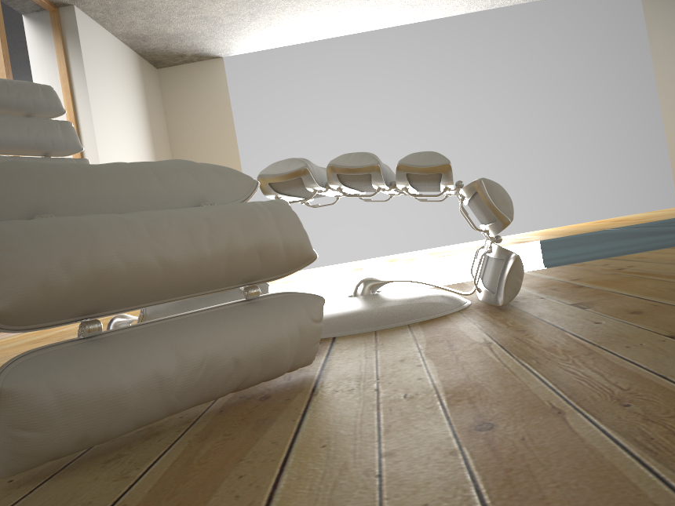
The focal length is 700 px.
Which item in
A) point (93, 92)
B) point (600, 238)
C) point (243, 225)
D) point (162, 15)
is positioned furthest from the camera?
point (162, 15)

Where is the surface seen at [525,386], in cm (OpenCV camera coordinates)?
(23, 16, 85)

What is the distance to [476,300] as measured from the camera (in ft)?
6.03

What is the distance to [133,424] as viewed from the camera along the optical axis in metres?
0.88

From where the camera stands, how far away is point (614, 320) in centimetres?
119

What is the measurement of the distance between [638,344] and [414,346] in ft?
1.39

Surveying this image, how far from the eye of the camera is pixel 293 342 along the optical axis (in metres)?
1.09

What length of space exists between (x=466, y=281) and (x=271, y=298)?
1.49 metres

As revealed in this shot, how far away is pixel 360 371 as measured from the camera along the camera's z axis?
3.70 ft

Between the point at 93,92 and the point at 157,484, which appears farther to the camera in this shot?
the point at 93,92

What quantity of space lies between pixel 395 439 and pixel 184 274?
0.39 m

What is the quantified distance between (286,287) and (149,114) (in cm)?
357

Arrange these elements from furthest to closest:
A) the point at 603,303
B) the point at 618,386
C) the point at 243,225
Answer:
the point at 603,303, the point at 243,225, the point at 618,386

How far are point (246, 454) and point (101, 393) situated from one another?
196 mm

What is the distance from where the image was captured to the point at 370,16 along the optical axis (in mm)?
6994

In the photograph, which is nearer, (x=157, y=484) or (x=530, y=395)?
(x=157, y=484)

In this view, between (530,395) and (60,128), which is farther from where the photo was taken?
(60,128)

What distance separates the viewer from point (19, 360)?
799mm

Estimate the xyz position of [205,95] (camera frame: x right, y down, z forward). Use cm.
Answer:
(-145, -173, 761)

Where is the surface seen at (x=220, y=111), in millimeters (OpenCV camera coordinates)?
(-1285, -1557, 7599)

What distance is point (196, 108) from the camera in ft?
25.0

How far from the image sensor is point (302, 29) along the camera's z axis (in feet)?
23.2

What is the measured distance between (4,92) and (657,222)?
13.0ft
